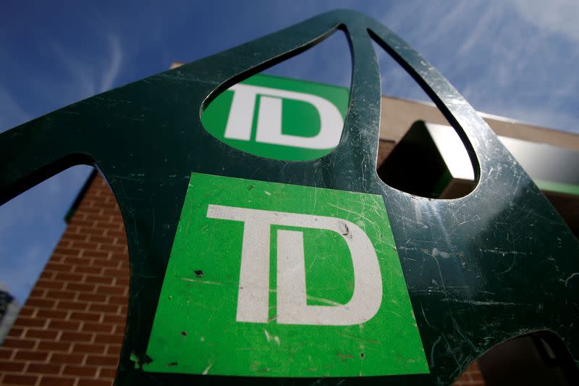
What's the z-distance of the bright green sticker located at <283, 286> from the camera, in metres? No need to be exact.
0.22 metres
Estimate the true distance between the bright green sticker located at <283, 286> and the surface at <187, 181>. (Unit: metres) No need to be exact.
0.10 metres
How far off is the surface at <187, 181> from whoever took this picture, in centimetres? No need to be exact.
25 centimetres
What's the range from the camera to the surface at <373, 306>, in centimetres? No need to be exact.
23 centimetres
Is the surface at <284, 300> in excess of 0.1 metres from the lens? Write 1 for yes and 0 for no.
1
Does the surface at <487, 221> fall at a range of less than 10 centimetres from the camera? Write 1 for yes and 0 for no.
0
